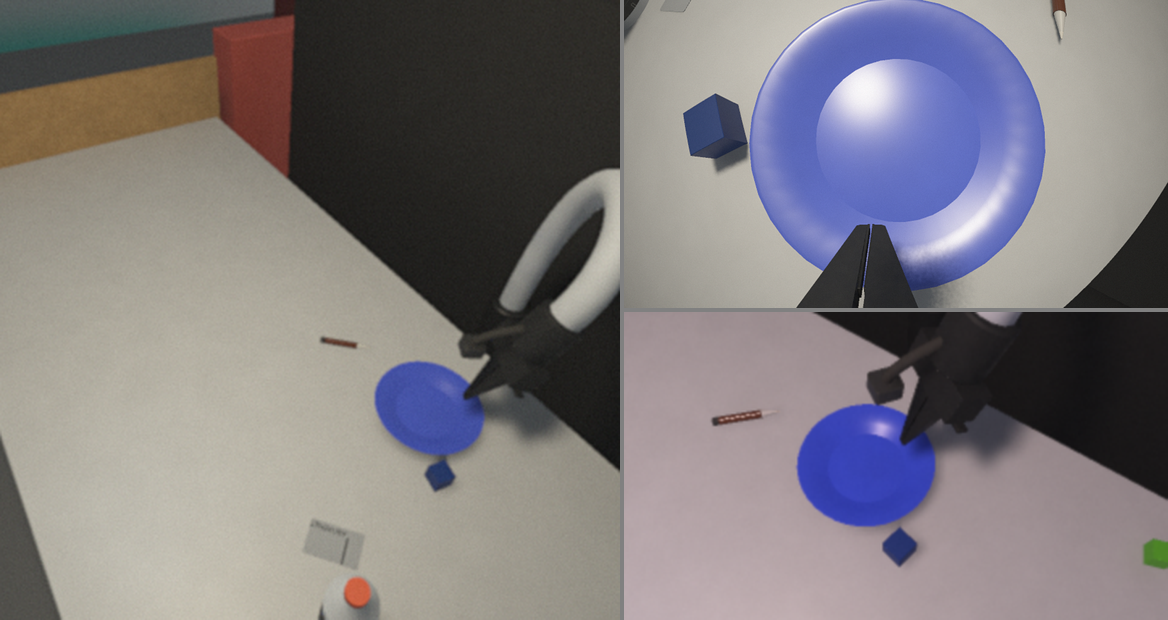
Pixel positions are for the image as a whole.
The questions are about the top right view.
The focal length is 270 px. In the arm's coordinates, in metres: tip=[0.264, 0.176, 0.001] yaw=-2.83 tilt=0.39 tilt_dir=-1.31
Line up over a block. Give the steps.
Block: at (714, 127)
Where the gripper would land: (877, 209)
Error right in the image ~ -0.109 m
Error up in the image ~ 0.053 m
Image right, in the arm's axes = (cos(yaw), sin(yaw)) = (cos(-2.83), sin(-2.83)) = (-0.952, -0.307)
Image up, in the arm's axes = (-sin(yaw), cos(yaw)) = (0.307, -0.952)
Move = error right * image right + error up * image up = -0.109 * (-0.952, -0.307) + 0.053 * (0.307, -0.952) = (0.120, -0.017) m
New position = tip + move = (0.264, 0.176) + (0.120, -0.017) = (0.384, 0.159) m
Distance to move = sqrt(0.120**2 + (-0.017)**2) = 0.121 m
Lined up already (within 0.02 m)? 0.121 >= 0.02, so no
